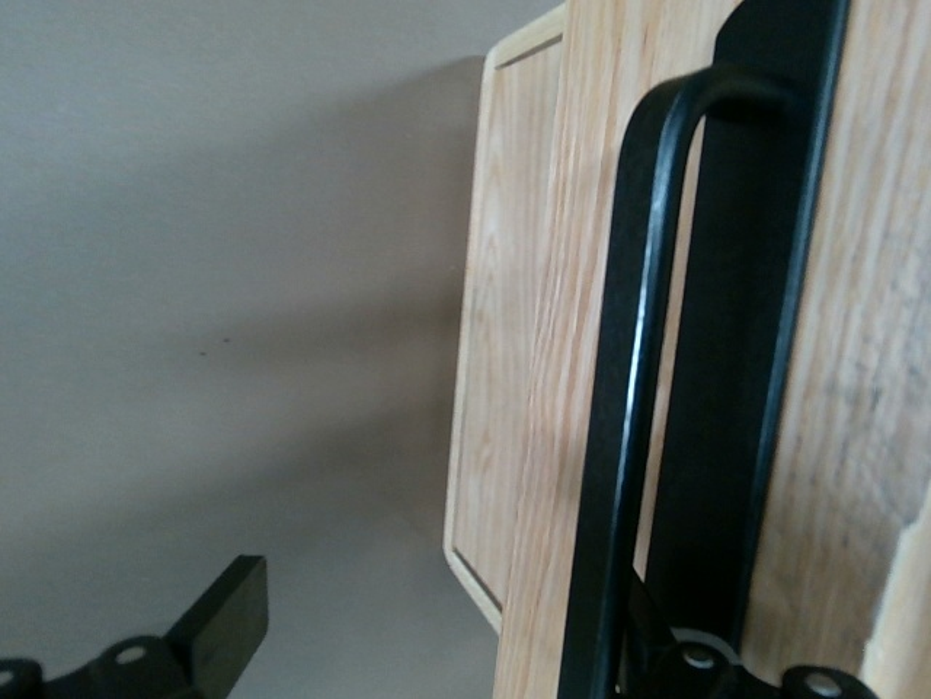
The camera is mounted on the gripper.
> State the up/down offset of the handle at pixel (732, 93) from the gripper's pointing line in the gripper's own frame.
up by 4.4 in
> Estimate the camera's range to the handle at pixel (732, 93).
approx. 4.4 in
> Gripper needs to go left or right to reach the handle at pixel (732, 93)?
right
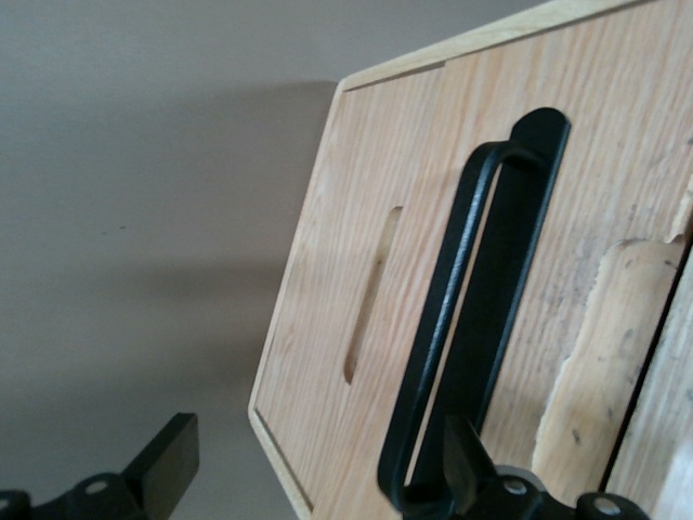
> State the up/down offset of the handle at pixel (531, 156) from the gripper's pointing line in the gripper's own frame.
up by 3.7 in
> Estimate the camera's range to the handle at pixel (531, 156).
approx. 6.9 in
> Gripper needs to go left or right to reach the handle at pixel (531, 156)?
right
